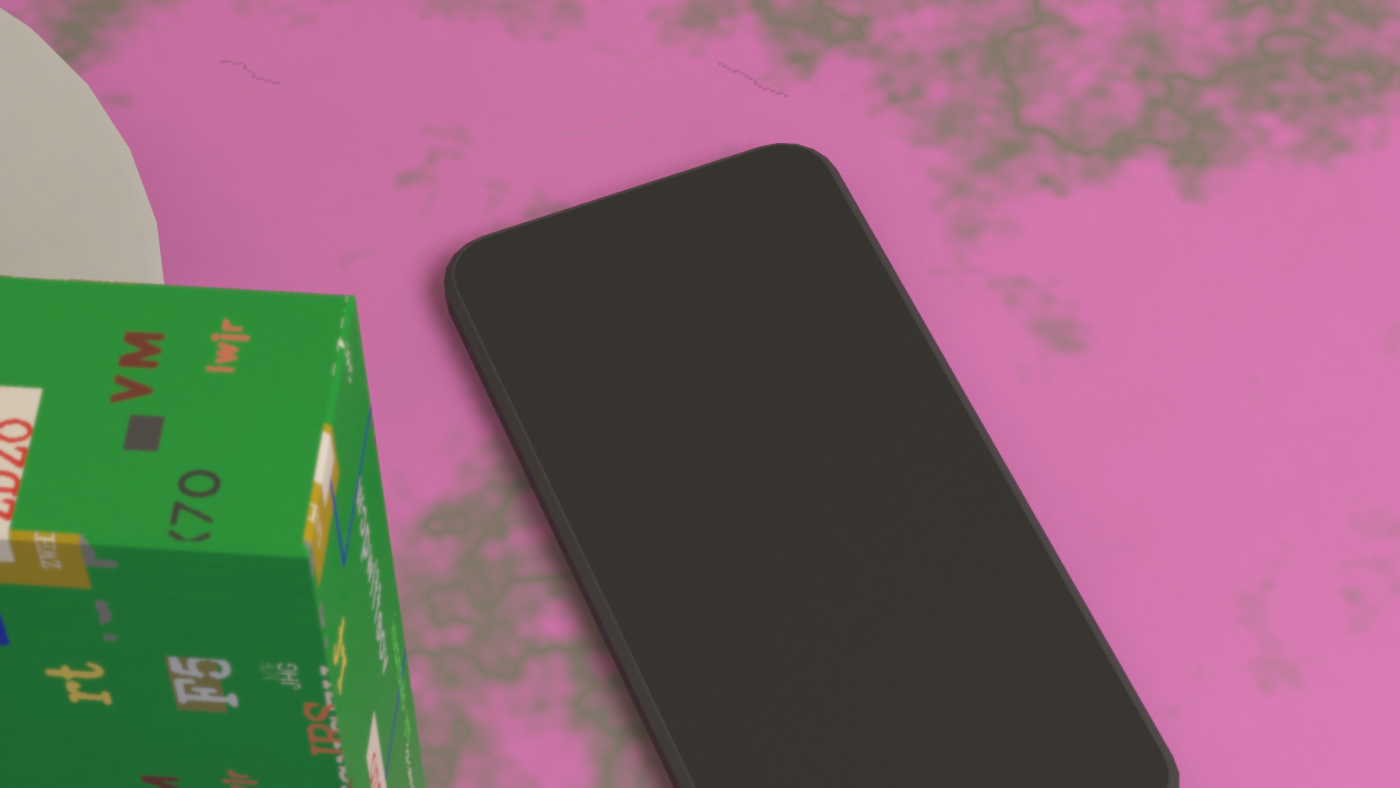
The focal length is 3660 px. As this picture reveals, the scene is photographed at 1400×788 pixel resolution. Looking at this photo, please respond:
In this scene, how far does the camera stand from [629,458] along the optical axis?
63.1 centimetres

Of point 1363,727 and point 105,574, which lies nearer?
point 105,574

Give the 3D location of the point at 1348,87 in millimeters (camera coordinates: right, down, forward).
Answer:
(122, -58, 691)

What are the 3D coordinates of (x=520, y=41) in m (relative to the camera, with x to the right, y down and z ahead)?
(-0.034, -0.067, 0.701)

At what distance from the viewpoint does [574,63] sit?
0.698m

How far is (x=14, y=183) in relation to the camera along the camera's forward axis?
2.178 feet

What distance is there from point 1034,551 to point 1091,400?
4.1 cm

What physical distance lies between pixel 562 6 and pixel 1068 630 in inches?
6.85

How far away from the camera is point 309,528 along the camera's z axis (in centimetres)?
42.9

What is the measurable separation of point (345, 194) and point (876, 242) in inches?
3.92

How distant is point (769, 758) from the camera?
23.42 inches

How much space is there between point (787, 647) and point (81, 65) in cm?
19.2

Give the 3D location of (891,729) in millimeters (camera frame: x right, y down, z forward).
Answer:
(31, 55, 598)

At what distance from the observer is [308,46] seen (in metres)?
0.701

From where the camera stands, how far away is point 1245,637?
61.7 centimetres

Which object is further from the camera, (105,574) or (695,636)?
(695,636)

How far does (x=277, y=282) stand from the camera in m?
0.666

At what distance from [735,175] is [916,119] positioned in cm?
4.1

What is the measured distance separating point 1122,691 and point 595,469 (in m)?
0.099

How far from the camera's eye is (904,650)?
60.7 cm

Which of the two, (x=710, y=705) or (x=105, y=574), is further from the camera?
(x=710, y=705)
